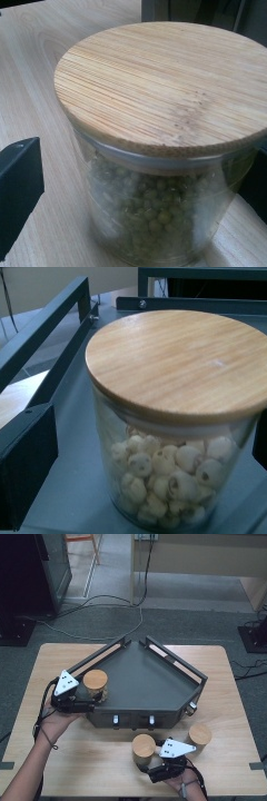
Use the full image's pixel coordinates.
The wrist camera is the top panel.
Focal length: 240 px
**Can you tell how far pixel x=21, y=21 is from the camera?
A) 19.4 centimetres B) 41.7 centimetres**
B)

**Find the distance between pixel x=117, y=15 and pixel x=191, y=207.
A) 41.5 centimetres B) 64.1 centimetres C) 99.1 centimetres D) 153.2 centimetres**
A)

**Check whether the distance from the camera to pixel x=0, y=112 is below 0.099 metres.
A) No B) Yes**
A)

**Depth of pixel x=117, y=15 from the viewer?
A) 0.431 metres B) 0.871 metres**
A)

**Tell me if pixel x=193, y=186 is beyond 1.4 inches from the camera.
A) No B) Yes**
B)

